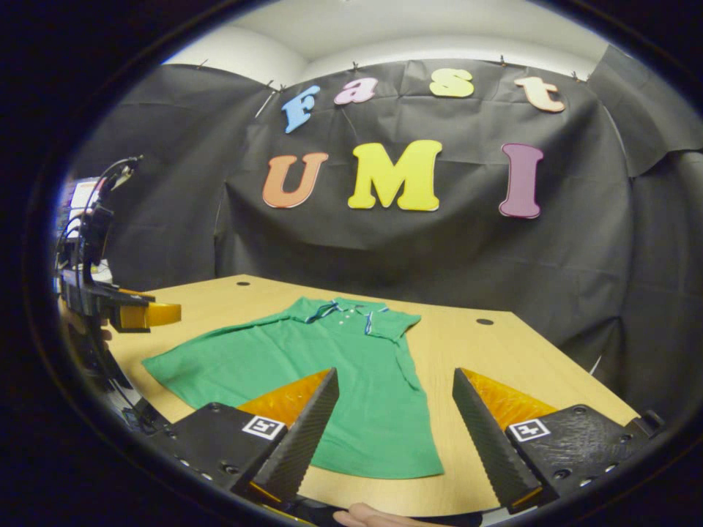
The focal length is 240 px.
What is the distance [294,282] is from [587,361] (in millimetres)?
1242

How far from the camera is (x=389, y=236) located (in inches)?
31.93

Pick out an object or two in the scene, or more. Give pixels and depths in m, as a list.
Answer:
- shirt [352, 350]: 0.413 m

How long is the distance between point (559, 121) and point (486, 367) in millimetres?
1032

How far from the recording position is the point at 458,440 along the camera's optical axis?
16.9cm

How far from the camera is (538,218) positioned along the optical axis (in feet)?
1.902

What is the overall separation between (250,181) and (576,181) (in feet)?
4.603

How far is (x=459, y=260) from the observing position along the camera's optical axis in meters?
0.735

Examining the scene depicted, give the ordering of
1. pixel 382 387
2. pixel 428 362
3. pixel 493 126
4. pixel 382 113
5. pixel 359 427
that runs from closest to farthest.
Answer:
pixel 359 427
pixel 382 387
pixel 428 362
pixel 493 126
pixel 382 113

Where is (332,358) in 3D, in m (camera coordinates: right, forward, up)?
(-0.040, 0.379, -0.185)

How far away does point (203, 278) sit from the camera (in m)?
0.997

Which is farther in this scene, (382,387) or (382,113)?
(382,113)

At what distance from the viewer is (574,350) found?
474 millimetres

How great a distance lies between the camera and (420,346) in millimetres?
430

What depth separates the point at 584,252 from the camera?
488mm

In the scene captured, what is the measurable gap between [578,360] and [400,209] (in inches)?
36.29

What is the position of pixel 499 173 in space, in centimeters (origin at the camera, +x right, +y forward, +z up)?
(46.9, 61.2, 34.9)

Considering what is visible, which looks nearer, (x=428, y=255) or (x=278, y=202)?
(x=428, y=255)
